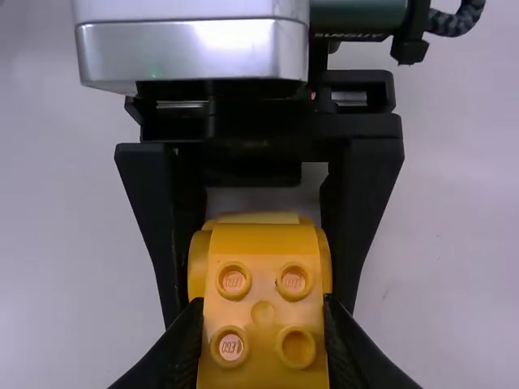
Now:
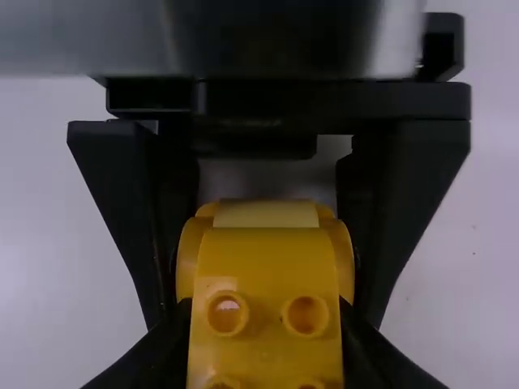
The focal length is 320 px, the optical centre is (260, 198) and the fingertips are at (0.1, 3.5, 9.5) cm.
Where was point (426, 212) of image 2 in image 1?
[376, 209]
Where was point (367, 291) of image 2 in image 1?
[340, 276]
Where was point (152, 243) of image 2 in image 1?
[171, 234]
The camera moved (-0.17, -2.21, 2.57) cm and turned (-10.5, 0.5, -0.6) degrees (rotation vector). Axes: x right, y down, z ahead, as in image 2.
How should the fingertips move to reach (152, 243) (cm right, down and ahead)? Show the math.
In image 1: (171, 234)
Lens distortion: small
Without the rotation = (171, 234) rotated by (10.5, -0.5, 0.6) degrees = (168, 174)
Disparity in y = 174 − 243 = -69 px
Pixels from centre = 174 − 198 = -24 px
Depth = (focal length × move down − pixels from centre × move ahead) ÷ disparity = (320 × (-2.21) − (-24) × 2.57) ÷ (-69) = (-707.2 − (-61.68)) ÷ (-69) = -645.52 ÷ (-69) = 9.4 cm
Right of the camera = (x − centre x) × depth ÷ focal length = (152 − 260) × 9.4 ÷ 320 = -3.2 cm
Down from the camera = (y − centre y) × depth ÷ focal length = (243 − 198) × 9.4 ÷ 320 = 1.3 cm
From the fingertips = (right, down, depth) − fingertips = (-3.2, 1.3, 9.4) − (0.1, 3.5, 9.5) = (-3.3, -2.2, -0.1) cm
Between the fingers? no
